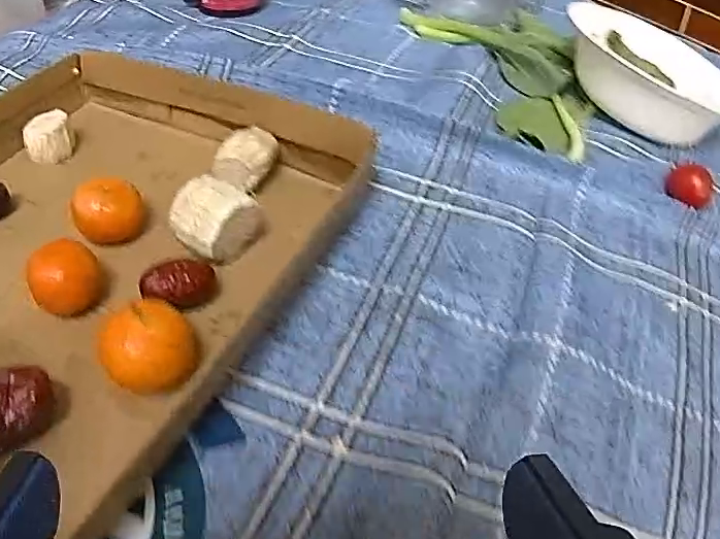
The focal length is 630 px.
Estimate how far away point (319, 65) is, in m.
0.432
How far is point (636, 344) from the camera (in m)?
0.263
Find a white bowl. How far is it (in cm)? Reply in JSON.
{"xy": [698, 105], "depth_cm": 33.3}
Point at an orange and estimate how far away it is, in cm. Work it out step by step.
Location: (148, 343)
Opposite edges: (105, 371), (190, 325)
Apparent span = sqrt((190 - 105)^2 + (371 - 325)^2) = 97 px
Physical span: about 3.6 cm
Distance = focal length * physical span / apparent span = 630 * 3.6 / 97 = 23.4 cm
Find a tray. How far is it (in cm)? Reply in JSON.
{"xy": [148, 124], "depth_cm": 37.1}
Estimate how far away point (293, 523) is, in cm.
20.5
